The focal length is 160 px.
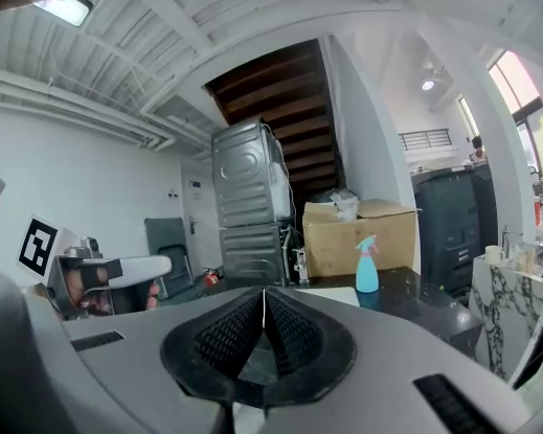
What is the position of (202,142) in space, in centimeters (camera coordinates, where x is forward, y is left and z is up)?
(222.9, 109.9, 117.0)

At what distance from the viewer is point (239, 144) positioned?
3.774ft

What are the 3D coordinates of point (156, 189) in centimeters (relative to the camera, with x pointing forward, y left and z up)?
(204.0, 172.8, 38.8)

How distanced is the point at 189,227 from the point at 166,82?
2.157m

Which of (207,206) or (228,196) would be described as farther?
(207,206)

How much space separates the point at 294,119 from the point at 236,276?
1.899 metres

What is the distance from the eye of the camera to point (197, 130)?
191.6 centimetres

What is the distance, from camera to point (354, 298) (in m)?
0.505

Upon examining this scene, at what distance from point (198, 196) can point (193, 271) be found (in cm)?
137.6

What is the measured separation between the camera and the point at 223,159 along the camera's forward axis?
1.197 m

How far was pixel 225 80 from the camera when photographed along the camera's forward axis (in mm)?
1379

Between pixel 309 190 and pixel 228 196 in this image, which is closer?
pixel 228 196

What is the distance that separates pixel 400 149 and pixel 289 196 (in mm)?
906

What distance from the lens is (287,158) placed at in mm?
2353

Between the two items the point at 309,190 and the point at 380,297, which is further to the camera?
the point at 309,190

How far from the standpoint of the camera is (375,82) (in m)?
0.778

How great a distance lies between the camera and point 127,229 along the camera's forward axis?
1.579 m

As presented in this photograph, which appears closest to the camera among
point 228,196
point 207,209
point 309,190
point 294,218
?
point 228,196

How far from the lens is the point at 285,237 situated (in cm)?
113.1

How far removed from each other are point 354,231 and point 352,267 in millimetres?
178

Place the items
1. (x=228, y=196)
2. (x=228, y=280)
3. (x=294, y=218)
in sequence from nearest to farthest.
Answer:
1. (x=228, y=280)
2. (x=228, y=196)
3. (x=294, y=218)

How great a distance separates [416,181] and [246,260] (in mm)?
1350

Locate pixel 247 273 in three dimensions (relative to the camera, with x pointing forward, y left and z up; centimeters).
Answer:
(116.1, 18.1, -42.9)
